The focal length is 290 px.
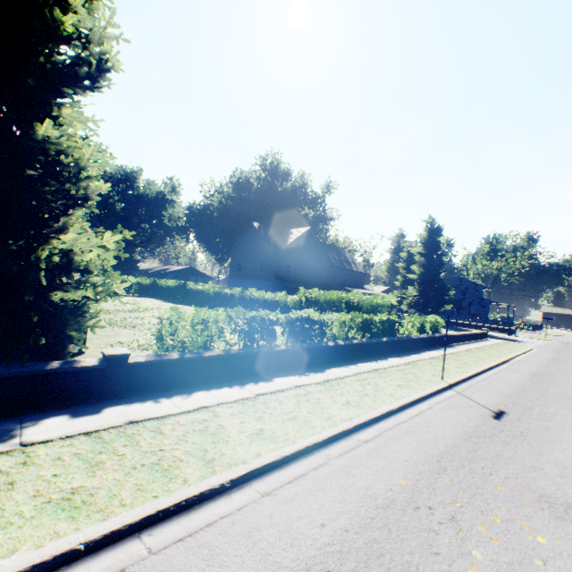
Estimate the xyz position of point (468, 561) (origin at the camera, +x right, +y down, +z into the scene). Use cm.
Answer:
(188, 283, 294)

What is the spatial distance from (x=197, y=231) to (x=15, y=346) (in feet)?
167

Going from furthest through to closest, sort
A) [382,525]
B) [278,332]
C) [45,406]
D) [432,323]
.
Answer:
[432,323] > [278,332] > [45,406] > [382,525]

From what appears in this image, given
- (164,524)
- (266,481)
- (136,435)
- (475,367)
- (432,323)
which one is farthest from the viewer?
(432,323)

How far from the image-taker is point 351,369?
390 inches

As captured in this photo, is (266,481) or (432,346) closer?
(266,481)

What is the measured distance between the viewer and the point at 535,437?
20.1 ft

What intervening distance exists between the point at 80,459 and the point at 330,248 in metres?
46.0

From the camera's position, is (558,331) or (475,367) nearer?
(475,367)

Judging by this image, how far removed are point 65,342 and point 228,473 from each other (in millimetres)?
4447

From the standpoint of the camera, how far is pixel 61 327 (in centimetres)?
530

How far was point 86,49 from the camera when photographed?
19.2ft

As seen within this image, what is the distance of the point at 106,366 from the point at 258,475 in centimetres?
373

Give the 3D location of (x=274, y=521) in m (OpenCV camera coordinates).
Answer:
(-0.13, 2.64, 3.21)

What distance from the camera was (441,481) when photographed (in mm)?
4254

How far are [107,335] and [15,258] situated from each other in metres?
6.76

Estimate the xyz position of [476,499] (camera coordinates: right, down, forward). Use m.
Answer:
(2.62, 2.93, 3.93)

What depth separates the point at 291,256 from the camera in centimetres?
3666

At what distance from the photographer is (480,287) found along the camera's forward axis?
65.9 metres

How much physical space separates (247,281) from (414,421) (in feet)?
110

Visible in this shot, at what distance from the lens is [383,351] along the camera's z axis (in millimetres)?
13328

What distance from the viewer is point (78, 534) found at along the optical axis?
268 cm
